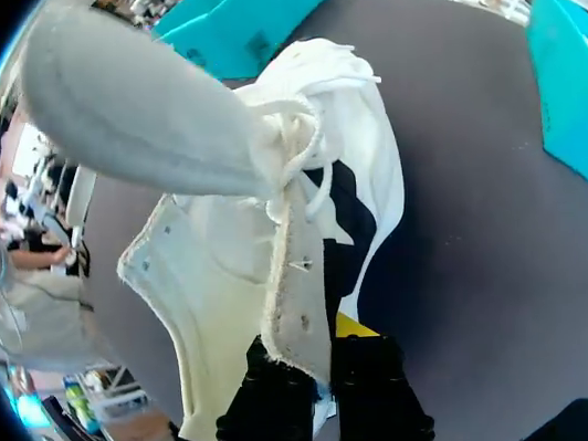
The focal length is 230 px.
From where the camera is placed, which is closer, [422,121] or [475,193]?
[475,193]

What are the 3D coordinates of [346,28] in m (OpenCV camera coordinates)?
(0.070, -0.312, 0.274)

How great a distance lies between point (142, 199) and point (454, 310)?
1.662 feet

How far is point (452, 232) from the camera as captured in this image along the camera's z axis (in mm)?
177

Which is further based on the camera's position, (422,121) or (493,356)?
(422,121)

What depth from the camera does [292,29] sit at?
0.308 m

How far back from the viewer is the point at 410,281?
0.186 m

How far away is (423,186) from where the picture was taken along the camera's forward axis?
0.195 m

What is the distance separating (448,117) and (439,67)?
8.5 cm

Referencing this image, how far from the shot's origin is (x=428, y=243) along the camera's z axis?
185mm

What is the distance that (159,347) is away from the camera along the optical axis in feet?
1.006

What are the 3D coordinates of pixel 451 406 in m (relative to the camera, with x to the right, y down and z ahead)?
(0.152, 0.192, 0.137)

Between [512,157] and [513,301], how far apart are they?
150 mm

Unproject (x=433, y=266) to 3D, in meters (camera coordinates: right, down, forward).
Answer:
(0.125, 0.042, 0.179)

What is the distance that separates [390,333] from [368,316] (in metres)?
0.027

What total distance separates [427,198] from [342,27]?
12.36 inches

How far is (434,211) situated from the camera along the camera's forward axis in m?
0.187

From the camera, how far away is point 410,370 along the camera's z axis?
0.549ft

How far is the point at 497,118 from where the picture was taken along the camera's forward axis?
0.168 metres

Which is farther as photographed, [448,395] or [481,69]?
[481,69]

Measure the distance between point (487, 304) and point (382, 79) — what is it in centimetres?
27.8
